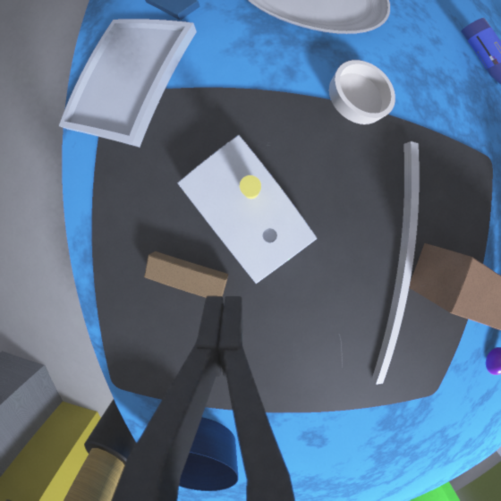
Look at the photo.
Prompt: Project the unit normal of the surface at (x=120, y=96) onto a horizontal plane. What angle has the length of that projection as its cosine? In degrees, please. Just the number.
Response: 90

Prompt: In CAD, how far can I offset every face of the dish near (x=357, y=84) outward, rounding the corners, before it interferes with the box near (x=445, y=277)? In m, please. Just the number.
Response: 0.12

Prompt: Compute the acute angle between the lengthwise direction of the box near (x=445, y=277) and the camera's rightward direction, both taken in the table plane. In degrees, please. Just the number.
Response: 18

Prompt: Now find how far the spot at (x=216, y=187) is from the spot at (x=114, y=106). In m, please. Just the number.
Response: 0.13

